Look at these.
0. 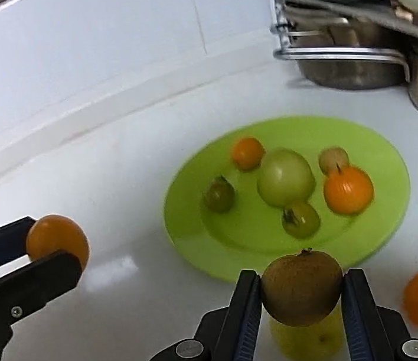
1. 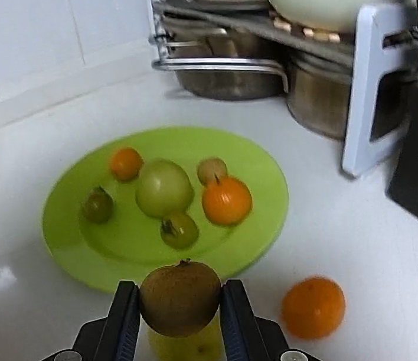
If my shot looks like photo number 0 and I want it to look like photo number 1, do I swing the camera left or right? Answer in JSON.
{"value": "right"}
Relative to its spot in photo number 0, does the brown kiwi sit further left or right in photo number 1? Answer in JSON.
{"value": "left"}
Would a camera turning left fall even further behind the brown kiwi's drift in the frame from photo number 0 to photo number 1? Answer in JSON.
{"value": "no"}
